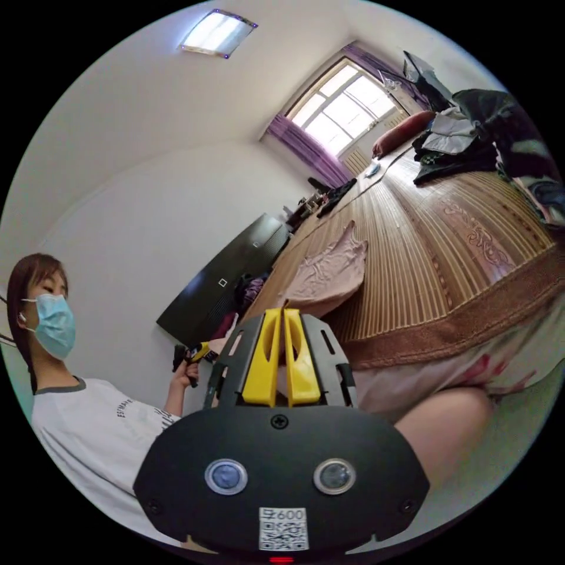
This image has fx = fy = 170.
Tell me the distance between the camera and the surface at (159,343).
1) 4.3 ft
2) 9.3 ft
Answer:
1
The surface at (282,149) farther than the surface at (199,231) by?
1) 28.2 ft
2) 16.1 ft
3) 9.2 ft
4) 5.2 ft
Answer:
4
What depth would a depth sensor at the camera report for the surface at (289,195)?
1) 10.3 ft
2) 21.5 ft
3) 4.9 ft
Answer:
1
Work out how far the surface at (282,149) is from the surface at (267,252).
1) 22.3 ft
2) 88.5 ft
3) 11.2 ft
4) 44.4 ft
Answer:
3
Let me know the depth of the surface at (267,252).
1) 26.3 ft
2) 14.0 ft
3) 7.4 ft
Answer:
3
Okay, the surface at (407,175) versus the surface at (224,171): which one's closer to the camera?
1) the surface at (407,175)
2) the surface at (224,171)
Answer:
1
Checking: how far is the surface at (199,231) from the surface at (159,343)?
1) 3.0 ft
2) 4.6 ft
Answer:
2
